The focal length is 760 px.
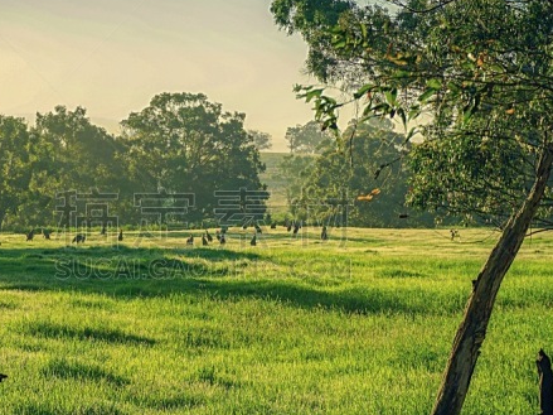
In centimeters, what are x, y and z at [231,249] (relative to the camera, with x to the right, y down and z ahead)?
(-246, 225, 4096)

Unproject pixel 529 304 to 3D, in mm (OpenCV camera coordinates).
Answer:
(6829, 2650, 21379)

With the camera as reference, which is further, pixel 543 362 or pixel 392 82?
pixel 543 362

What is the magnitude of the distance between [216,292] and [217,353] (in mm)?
8557

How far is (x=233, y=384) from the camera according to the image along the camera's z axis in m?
11.8

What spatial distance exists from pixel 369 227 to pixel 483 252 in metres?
34.9

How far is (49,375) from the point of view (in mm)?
11747

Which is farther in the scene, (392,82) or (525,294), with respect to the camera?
(525,294)

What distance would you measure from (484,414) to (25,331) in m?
9.91

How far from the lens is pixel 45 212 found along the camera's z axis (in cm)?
7746

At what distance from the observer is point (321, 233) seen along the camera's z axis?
5806 cm

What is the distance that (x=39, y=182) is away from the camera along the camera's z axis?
7471 cm

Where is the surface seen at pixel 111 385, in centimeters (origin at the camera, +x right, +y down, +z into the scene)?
(-247, 267, 1120)

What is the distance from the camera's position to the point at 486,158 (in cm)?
1272

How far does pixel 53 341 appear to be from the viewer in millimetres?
14730

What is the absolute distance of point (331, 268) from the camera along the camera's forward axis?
30.2 metres

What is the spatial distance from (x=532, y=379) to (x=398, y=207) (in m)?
68.8

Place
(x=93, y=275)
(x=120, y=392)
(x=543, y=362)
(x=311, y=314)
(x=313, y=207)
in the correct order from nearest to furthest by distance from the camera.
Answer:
(x=543, y=362) → (x=120, y=392) → (x=311, y=314) → (x=93, y=275) → (x=313, y=207)

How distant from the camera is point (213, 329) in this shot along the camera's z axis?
16929 millimetres

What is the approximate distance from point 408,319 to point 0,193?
6118cm

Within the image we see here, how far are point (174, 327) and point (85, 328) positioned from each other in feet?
6.60

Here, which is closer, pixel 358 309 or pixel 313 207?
pixel 358 309

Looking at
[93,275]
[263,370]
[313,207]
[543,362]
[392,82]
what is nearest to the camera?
[392,82]
